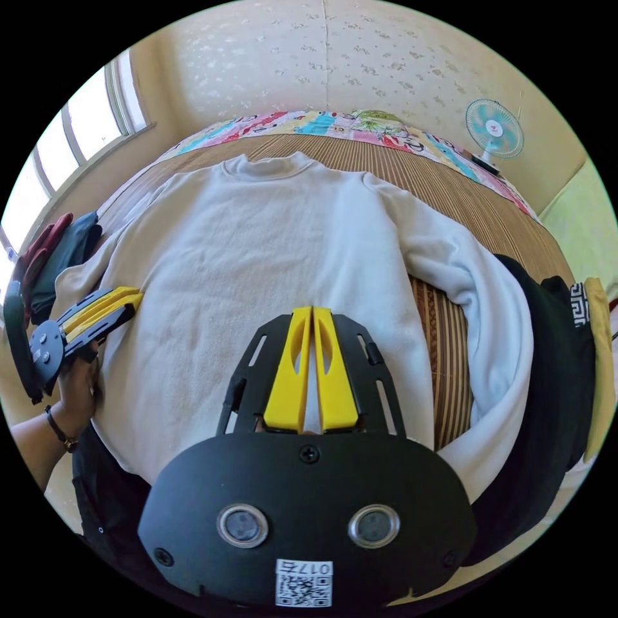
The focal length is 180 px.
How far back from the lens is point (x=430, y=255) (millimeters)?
181 millimeters or so.
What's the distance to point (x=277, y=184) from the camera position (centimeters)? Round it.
Maybe 26 centimeters.
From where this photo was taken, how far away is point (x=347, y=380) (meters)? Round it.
Roughly 0.07 meters from the viewpoint.
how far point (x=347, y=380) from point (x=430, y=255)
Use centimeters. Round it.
About 19 centimeters apart.
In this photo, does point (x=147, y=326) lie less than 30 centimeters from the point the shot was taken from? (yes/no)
Yes.
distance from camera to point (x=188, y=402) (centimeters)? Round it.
Depth: 13 centimeters.
